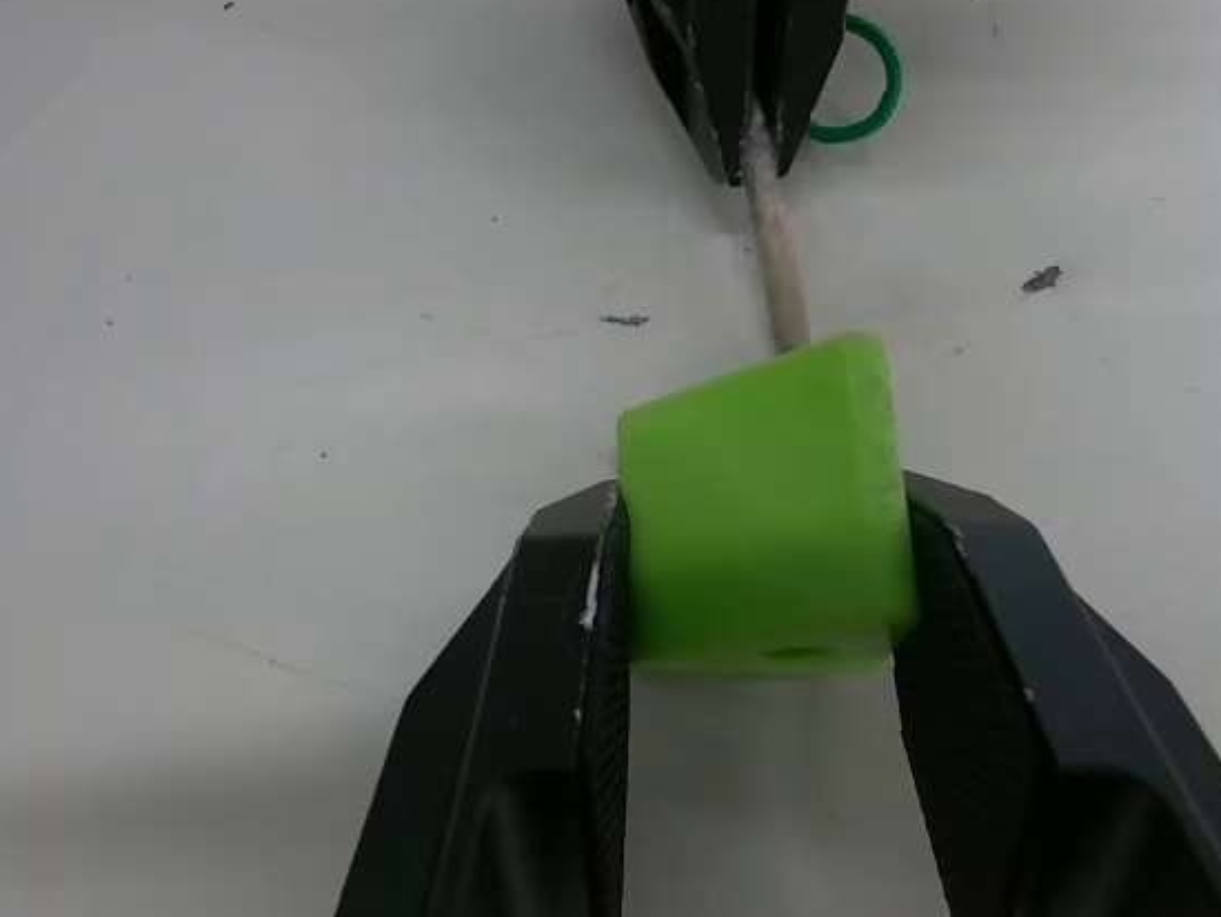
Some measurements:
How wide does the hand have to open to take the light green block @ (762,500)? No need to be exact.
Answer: About 3 cm.
